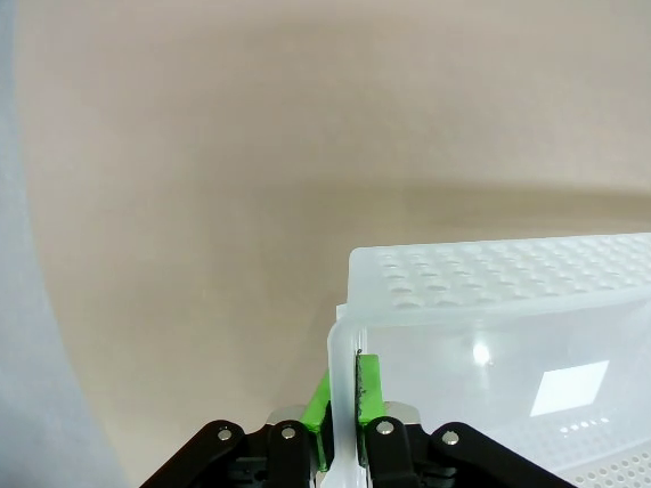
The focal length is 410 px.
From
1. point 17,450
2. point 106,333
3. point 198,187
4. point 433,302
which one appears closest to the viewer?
point 433,302

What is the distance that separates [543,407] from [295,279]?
157 millimetres

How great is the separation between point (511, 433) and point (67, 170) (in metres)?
0.303

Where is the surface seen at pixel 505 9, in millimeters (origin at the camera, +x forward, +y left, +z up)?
(156, -81, 108)

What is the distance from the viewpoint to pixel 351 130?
0.188 meters

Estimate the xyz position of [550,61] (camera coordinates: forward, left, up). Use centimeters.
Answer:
(16.1, -10.4, 8.7)

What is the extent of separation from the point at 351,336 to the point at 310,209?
100 mm

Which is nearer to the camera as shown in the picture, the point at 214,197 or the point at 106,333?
the point at 214,197

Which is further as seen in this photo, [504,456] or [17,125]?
[17,125]

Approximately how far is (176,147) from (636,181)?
0.798ft

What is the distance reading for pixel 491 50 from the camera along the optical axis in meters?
0.164

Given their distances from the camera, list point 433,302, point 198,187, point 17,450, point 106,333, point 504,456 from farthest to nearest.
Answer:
1. point 17,450
2. point 106,333
3. point 198,187
4. point 433,302
5. point 504,456

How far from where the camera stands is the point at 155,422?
27.3 centimetres

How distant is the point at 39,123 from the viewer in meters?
0.205

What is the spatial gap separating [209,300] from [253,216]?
2.32 inches

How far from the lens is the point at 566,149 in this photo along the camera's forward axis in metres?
0.174

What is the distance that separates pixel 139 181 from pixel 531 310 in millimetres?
198

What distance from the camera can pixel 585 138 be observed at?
0.170 metres

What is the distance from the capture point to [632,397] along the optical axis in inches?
7.57

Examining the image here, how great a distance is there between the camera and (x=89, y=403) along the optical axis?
279 millimetres

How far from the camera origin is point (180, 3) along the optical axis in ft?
0.568

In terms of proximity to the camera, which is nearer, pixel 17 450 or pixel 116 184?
pixel 116 184

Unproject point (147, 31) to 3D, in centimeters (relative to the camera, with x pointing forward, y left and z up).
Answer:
(18.0, 9.2, 11.0)
